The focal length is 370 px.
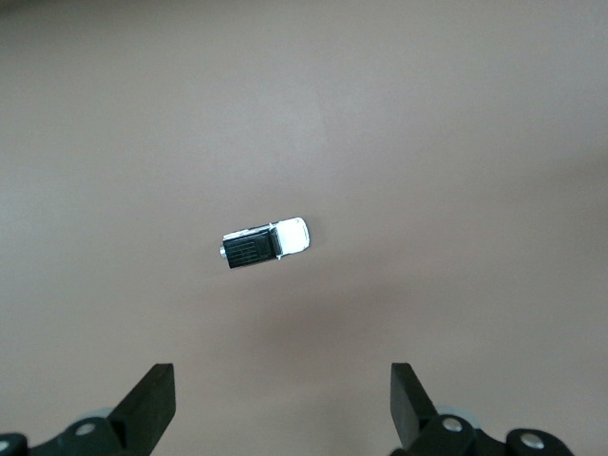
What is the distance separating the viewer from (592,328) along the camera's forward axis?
589mm

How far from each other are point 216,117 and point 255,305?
0.968ft

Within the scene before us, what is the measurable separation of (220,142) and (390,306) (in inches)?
14.39

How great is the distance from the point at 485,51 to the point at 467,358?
474 millimetres

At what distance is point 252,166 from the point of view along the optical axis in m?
0.56

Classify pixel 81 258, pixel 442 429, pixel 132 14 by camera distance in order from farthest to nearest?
pixel 81 258, pixel 132 14, pixel 442 429

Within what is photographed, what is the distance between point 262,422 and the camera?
2.019 feet

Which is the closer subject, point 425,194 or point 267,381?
point 425,194

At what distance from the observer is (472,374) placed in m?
0.60

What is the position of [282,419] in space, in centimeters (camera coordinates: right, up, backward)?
(-4.1, -31.4, -61.4)

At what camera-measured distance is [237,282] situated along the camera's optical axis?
1.913 feet

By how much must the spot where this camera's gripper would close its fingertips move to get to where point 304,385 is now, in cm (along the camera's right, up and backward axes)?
(0.6, -19.0, -44.1)

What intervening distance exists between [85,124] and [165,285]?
0.27m

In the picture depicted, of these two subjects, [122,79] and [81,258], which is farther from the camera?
[81,258]

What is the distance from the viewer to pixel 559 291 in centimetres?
58.1

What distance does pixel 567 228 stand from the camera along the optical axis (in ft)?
1.86

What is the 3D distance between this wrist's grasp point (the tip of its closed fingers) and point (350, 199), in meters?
0.42

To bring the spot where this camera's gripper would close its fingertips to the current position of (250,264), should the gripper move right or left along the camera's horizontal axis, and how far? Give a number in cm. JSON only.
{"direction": "left", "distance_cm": 7.3}

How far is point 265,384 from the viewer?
0.61 metres

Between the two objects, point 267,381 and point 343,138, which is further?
point 267,381

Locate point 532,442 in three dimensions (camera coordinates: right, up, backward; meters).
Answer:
(0.058, -0.054, -0.094)

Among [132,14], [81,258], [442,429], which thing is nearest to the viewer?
[442,429]

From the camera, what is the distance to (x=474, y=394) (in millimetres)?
606

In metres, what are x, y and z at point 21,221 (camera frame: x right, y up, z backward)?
(-0.444, 0.016, -0.568)

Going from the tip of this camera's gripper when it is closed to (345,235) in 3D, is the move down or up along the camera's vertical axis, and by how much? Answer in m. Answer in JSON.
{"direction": "up", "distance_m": 0.058}

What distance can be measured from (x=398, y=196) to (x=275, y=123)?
0.706ft

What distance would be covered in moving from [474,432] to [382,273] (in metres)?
0.48
